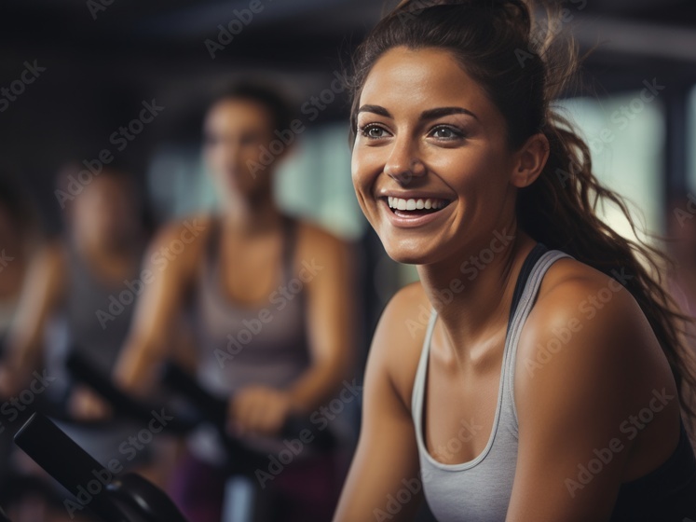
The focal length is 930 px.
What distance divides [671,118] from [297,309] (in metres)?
4.09

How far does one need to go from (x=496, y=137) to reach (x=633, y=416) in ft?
1.13

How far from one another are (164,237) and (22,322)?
1.34m

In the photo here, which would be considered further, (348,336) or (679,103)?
(679,103)

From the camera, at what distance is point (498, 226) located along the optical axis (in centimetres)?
111

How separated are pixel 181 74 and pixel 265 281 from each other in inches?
253

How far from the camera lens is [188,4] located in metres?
6.59

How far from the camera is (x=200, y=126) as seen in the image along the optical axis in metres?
8.56

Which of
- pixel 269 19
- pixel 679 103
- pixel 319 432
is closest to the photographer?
pixel 319 432

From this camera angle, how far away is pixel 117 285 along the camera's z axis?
320 centimetres

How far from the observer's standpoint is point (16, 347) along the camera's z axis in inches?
135

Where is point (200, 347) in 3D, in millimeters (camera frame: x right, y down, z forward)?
(-390, 229, 2456)

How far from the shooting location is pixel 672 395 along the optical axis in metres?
1.05

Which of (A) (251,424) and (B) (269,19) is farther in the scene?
(B) (269,19)

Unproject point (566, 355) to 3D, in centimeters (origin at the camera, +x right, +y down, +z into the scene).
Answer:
(23, 10, 98)

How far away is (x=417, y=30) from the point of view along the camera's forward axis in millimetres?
1086

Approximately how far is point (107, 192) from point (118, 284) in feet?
1.19

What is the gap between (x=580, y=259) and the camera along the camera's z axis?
122 cm

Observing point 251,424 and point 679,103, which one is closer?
point 251,424

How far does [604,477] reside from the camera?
979mm

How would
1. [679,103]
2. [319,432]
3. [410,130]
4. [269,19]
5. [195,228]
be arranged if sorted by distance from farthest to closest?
[269,19] > [679,103] > [195,228] > [319,432] > [410,130]

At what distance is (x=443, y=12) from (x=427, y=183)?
0.22 m

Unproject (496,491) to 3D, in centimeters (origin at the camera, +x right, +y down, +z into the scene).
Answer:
(17, 27, 108)
